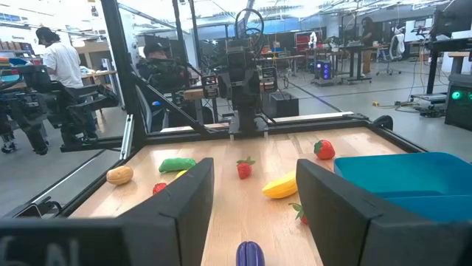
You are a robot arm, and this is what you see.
Question: Looking down the gripper's axis, how far ahead of the tips is the red strawberry @ (x=245, y=168)? (in cm)
Answer: about 36.0cm

Question: how much further forward from fingertips to the purple eggplant @ (x=248, y=253)
(in cm)
Answer: about 11.5cm

Question: Using the camera on my hand, how far up or down is the purple eggplant @ (x=248, y=253) from where I point? (in cm)
Answer: 17.5cm down

